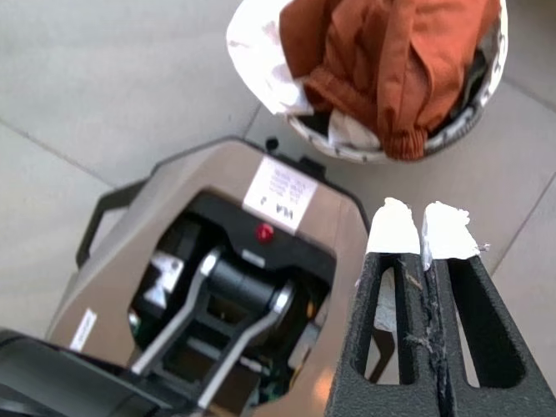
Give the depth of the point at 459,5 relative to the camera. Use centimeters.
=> Depth: 58.5 cm.
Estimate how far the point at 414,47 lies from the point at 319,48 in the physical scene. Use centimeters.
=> I'd say 13.0 cm.
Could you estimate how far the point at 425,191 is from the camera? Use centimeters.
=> It's roughly 97.0 cm from the lens.
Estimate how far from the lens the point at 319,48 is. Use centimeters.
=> The point at 319,48 sits about 65.8 cm away.
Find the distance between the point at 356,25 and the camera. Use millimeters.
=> 605 mm, roughly.
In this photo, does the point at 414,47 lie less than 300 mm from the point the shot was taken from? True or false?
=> False.
